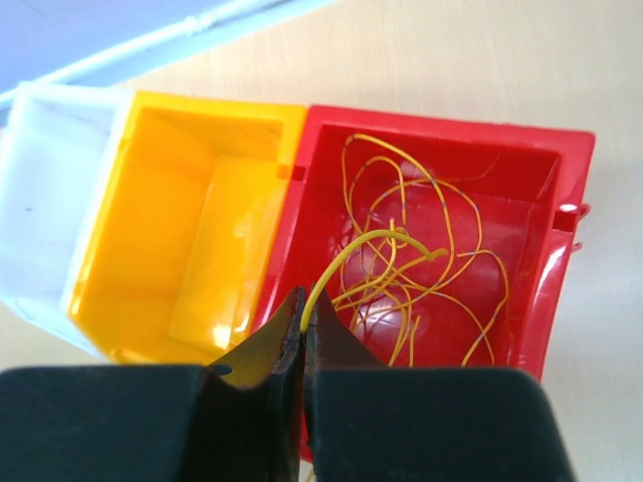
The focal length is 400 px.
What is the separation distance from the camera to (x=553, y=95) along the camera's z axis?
0.22 meters

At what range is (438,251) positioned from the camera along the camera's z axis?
0.23 m

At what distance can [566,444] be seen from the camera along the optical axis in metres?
0.20

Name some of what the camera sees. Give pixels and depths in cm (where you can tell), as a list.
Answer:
- red bin (548,180)
- yellow bin (191,231): 29.2 cm
- white bin (40,191): 30.5 cm

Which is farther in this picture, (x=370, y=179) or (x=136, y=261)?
(x=136, y=261)

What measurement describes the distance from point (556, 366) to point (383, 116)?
0.505 ft

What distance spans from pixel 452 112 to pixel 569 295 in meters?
0.12

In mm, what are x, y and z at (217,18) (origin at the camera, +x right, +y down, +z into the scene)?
(-90, -191, 334)

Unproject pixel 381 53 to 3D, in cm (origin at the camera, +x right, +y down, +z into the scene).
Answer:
(3.9, -12.8, 26.6)

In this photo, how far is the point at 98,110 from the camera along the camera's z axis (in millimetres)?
266

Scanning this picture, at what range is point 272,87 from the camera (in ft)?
0.97

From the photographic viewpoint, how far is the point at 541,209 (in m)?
0.18

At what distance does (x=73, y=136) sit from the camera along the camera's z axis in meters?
0.32

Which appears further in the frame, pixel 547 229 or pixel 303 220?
pixel 303 220

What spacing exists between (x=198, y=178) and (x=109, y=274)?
0.299 ft

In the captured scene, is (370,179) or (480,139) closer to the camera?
(480,139)

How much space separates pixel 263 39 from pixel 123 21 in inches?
5.43

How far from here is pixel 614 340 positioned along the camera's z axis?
19.5 centimetres
